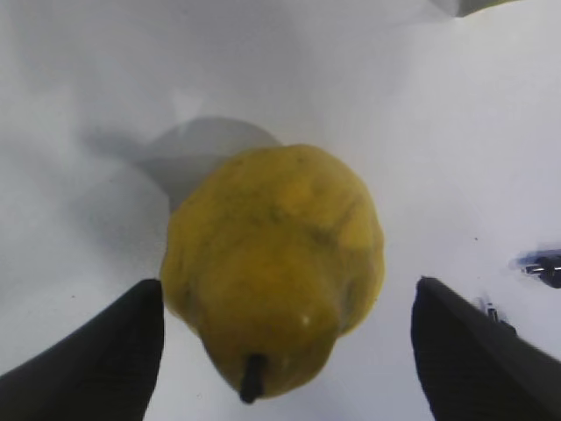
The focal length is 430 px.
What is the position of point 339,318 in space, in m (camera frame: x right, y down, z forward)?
(0.014, 0.029, 0.103)

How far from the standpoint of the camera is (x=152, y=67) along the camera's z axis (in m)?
0.151

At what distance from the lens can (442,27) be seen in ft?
0.577

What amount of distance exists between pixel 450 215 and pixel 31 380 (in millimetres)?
170

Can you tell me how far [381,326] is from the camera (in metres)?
0.196

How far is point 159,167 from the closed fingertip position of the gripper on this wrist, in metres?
0.073

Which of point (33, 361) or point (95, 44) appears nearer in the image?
point (33, 361)

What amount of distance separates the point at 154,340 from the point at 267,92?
0.096 meters

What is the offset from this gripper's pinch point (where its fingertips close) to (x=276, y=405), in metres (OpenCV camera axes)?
(-0.004, 0.059, 0.069)

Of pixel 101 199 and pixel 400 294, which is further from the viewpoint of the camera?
pixel 400 294

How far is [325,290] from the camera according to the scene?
10.0cm

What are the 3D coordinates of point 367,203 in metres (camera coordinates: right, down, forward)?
(0.036, 0.003, 0.181)

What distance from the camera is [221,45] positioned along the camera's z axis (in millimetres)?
155

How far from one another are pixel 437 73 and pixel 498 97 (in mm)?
32

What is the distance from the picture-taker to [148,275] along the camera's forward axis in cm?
16.4

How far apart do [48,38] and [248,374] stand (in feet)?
0.407

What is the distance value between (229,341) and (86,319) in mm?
95

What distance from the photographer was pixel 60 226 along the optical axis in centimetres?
15.3

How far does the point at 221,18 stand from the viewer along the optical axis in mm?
154

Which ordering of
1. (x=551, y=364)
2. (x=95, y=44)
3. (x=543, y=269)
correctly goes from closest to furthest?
(x=551, y=364)
(x=95, y=44)
(x=543, y=269)

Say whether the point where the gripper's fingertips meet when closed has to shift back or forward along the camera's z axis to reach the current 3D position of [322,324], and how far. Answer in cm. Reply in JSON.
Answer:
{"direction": "back", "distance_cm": 2.5}

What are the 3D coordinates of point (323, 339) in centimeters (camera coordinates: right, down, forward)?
(0.9, 3.2, 9.5)

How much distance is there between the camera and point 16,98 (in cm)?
14.2

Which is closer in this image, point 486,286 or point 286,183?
point 286,183

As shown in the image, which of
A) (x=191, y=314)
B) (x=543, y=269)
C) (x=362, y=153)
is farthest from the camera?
(x=543, y=269)

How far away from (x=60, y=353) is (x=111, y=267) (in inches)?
3.25

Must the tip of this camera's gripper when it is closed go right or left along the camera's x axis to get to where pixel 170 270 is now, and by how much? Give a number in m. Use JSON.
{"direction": "left", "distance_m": 0.034}
